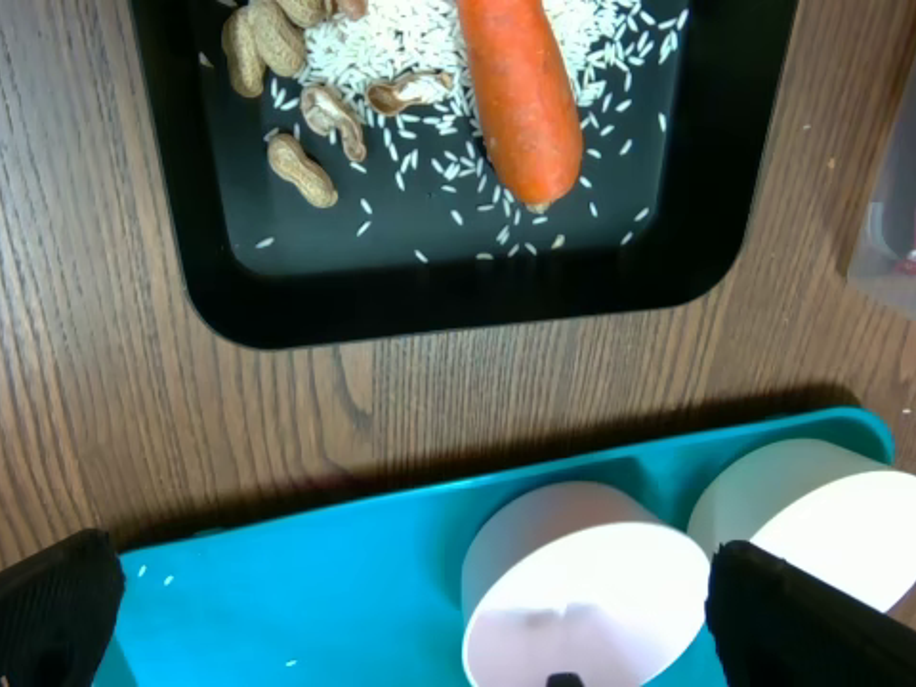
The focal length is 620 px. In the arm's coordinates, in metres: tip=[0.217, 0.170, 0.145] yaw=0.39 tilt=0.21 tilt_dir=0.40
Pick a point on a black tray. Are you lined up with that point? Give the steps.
Black tray: pixel (334, 287)
Spot straight below the gripper: (328, 259)
Error right in the picture ≈ 0.002 m
Error up in the picture ≈ -0.009 m
Picture right, in the arm's axes = (cos(yaw), sin(yaw)) = (cos(0.39), sin(0.39)) = (0.925, 0.380)
Picture up, in the arm's axes = (-sin(yaw), cos(yaw)) = (-0.380, 0.925)
Move = error right × picture right + error up × picture up = 0.002 × (0.925, 0.380) + (-0.009) × (-0.380, 0.925) = (0.005, -0.008) m
New position = tip + move = (0.217, 0.170) + (0.005, -0.008) = (0.222, 0.162) m
Distance to move = √(0.005² + (-0.008)²) = 0.009 m
Lined up (within 0.02 m)? 0.009 < 0.02, so yes
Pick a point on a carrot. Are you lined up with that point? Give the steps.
Carrot: pixel (521, 84)
Spot straight below the gripper: (328, 259)
Error right in the picture ≈ 0.059 m
Error up in the picture ≈ 0.061 m
Picture right, in the arm's axes = (cos(yaw), sin(yaw)) = (cos(0.39), sin(0.39)) = (0.925, 0.380)
Picture up, in the arm's axes = (-sin(yaw), cos(yaw)) = (-0.380, 0.925)
Move = error right × picture right + error up × picture up = 0.059 × (0.925, 0.380) + 0.061 × (-0.380, 0.925) = (0.031, 0.079) m
New position = tip + move = (0.217, 0.170) + (0.031, 0.079) = (0.248, 0.249) m
Distance to move = √(0.031² + 0.079²) = 0.085 m
Lined up (within 0.02 m)? 0.085 ≥ 0.02, so no
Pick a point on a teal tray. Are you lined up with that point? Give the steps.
Teal tray: pixel (310, 598)
Spot straight below the gripper: (328, 259)
Error right in the picture ≈ -0.016 m
Error up in the picture ≈ -0.172 m
Picture right, in the arm's axes = (cos(yaw), sin(yaw)) = (cos(0.39), sin(0.39)) = (0.925, 0.380)
Picture up, in the arm's axes = (-sin(yaw), cos(yaw)) = (-0.380, 0.925)
Move = error right × picture right + error up × picture up = -0.016 × (0.925, 0.380) + (-0.172) × (-0.380, 0.925) = (0.051, -0.165) m
New position = tip + move = (0.217, 0.170) + (0.051, -0.165) = (0.268, 0.005) m
Distance to move = √(0.051² + (-0.165)²) = 0.173 m
Lined up (within 0.02 m)? 0.173 ≥ 0.02, so no
